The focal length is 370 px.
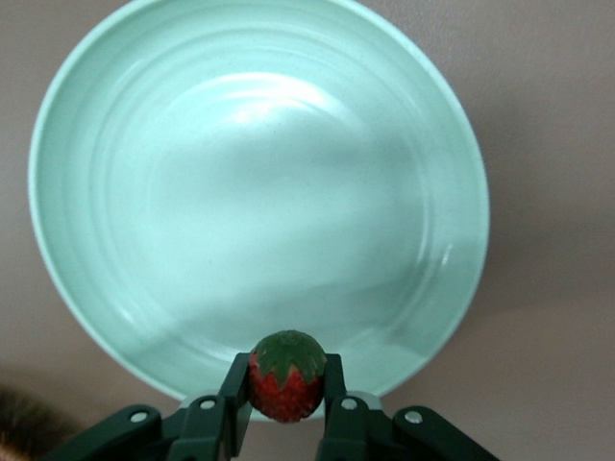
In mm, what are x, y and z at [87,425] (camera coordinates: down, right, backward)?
(125, -146, -241)

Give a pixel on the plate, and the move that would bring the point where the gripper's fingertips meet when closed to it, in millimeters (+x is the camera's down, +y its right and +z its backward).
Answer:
(115, 317), offset (-20, -88, -23)

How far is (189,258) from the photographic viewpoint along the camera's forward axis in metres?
0.186

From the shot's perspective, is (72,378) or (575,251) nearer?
(575,251)

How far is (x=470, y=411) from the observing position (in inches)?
8.24

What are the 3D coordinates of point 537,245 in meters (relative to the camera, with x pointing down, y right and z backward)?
(0.005, 0.107, -0.175)

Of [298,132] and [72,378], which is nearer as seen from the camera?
[298,132]

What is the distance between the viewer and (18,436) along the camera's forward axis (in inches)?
9.79

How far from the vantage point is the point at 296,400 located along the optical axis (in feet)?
0.445

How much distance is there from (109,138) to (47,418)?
0.199 m

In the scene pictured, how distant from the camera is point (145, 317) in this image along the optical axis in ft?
0.631

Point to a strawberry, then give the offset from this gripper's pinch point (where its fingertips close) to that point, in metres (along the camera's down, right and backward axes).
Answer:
(286, 376), offset (-0.010, 0.002, 0.029)

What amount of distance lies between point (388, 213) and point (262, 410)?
0.098m

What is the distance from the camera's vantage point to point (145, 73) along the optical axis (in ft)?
0.496

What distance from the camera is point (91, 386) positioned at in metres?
0.230

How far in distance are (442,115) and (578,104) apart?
0.204ft

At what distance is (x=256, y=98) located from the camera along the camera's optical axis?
0.160m

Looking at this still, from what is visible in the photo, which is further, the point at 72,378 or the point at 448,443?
the point at 72,378

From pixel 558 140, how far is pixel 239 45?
14.0 cm
